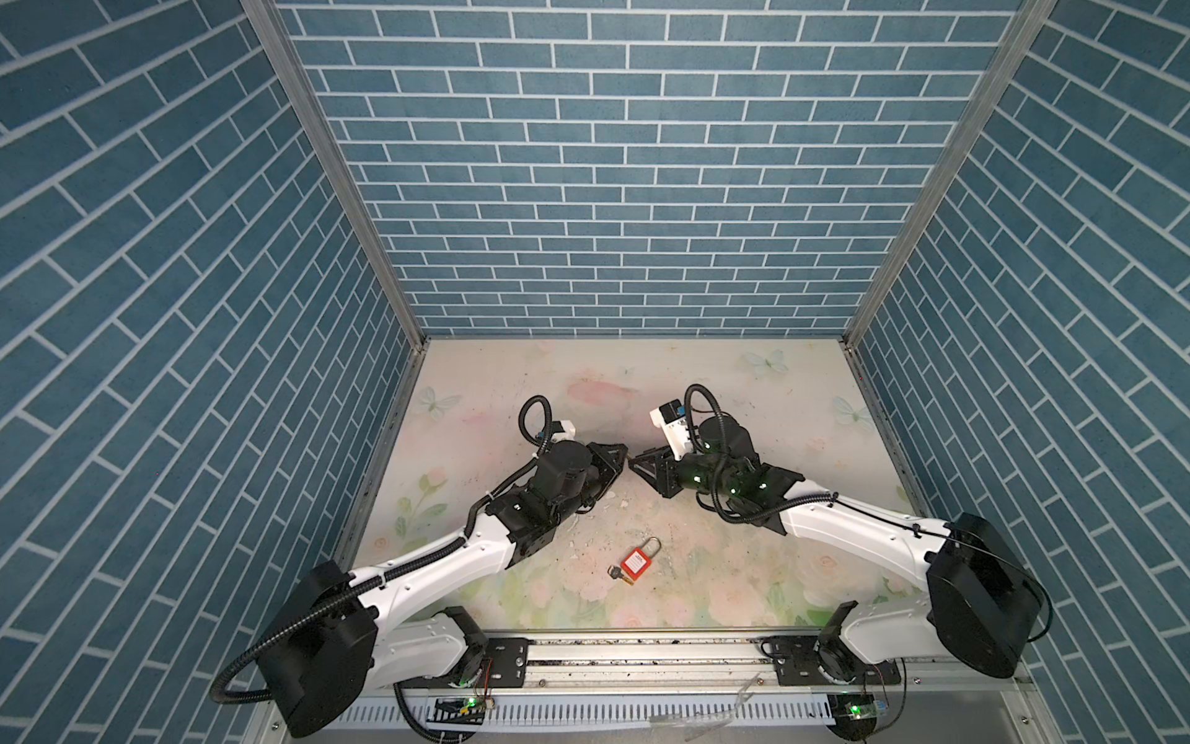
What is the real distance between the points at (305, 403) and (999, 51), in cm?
133.9
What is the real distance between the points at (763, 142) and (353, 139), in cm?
78.3
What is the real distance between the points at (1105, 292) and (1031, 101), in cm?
35.6
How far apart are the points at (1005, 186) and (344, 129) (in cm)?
119.0
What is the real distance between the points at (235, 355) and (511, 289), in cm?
59.5
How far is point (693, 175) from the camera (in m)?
0.926
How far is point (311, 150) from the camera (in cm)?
85.1
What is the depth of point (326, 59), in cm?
77.1
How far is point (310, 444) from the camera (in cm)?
83.5
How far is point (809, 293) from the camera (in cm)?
116.6
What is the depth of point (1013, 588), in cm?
44.8
